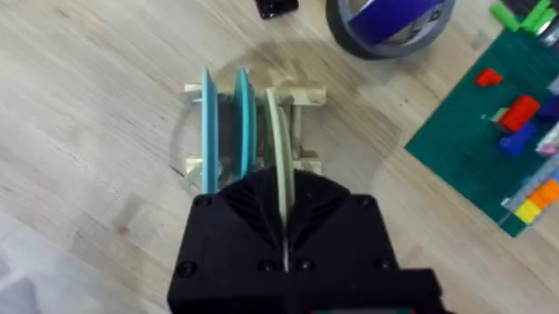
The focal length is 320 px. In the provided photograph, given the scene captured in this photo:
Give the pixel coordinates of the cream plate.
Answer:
[278,142]

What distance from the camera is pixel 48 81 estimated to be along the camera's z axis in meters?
0.29

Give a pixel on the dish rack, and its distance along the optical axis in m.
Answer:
[299,97], 0.289 m

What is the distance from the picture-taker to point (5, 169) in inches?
12.15

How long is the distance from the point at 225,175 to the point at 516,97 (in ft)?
0.95

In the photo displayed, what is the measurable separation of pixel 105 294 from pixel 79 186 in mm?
120

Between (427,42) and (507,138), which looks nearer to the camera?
(427,42)

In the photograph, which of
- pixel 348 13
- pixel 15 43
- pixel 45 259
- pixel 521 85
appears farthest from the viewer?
pixel 45 259

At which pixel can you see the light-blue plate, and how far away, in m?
(207, 129), 0.195 m

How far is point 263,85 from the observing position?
302 mm

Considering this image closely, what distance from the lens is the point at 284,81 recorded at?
0.990 feet

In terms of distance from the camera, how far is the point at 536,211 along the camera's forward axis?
26.6cm

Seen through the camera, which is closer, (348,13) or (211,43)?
(348,13)

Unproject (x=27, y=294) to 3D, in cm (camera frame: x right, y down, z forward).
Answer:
(-26.0, 14.2, 33.9)

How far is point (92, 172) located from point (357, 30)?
0.27 m

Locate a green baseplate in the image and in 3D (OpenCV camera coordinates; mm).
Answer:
[491,129], at (208, -27, 317)

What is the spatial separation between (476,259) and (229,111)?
0.31 metres

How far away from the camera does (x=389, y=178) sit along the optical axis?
329 mm

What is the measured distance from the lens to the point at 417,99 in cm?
31.1

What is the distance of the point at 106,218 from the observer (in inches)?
12.76

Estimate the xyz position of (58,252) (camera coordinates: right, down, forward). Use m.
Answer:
(-0.223, 0.096, 0.330)

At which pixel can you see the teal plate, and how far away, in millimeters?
(242, 121), 221 millimeters
